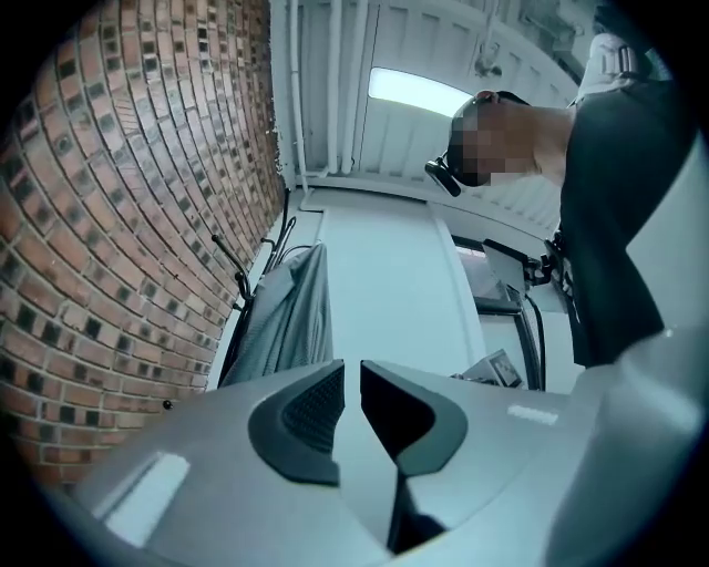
Length of the straight line joining the spot at (342, 291) and the spot at (388, 220)?
A. 37 cm
B. 76 cm
Answer: B
What's the spatial distance between the spot at (475, 275) and the spot at (310, 224)?
A. 175 cm
B. 98 cm
Answer: A
Between the spot at (342, 291) and the spot at (420, 362), which is further from where the shot was taken?
A. the spot at (420, 362)
B. the spot at (342, 291)
Answer: B
